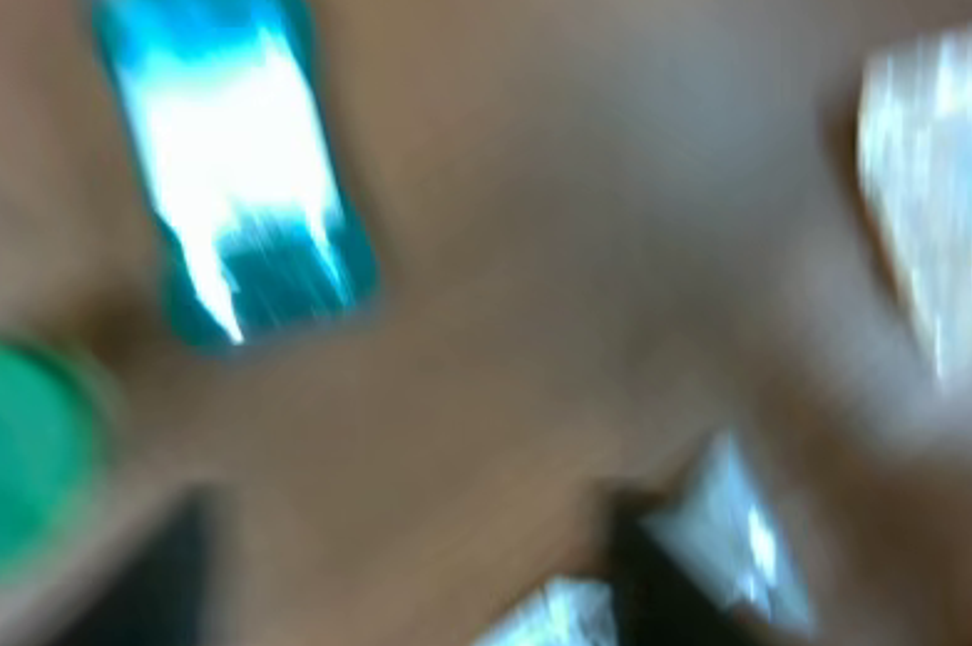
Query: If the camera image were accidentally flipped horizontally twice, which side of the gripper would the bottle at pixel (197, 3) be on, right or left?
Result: left
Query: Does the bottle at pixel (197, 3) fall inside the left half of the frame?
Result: yes
